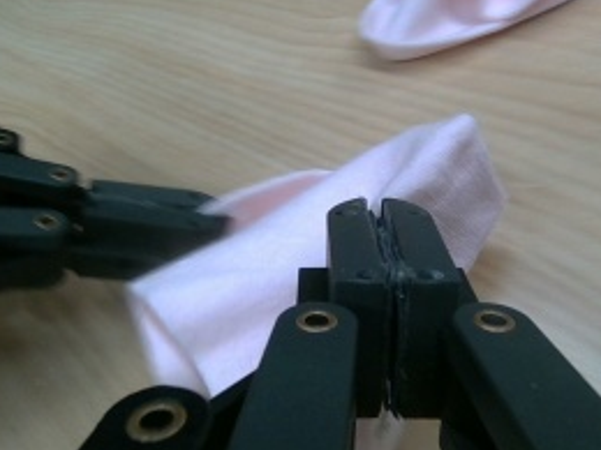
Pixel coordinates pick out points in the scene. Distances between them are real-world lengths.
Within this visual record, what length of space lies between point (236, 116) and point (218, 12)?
0.084 meters

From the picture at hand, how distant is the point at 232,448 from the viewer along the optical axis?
5.1 cm

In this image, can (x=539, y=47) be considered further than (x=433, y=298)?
Yes

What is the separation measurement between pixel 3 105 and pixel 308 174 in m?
0.212

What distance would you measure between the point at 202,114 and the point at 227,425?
169mm

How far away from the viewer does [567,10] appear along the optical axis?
6.77 inches

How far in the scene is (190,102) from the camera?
0.219 m

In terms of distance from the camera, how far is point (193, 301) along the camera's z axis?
115 mm

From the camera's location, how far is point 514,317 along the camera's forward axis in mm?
71

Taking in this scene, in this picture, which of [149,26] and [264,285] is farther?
[149,26]

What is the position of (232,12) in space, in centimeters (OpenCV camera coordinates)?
(-3.4, -10.6, 25.0)

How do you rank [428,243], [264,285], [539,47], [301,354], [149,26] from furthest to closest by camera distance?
[149,26] > [539,47] > [264,285] > [428,243] > [301,354]

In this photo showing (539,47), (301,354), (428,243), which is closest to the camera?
(301,354)

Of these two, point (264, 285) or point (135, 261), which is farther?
point (135, 261)

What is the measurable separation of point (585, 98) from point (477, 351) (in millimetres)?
121

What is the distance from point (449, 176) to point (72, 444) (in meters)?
0.127

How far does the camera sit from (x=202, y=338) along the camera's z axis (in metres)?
0.111

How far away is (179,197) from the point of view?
5.67 inches

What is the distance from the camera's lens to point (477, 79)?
16.9cm

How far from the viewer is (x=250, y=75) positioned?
21.6 cm

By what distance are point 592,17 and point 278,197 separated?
5.02 inches

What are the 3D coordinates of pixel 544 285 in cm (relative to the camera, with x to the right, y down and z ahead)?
(6.2, 1.5, 12.3)

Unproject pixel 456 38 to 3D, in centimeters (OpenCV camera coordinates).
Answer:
(5.6, -6.7, 17.3)
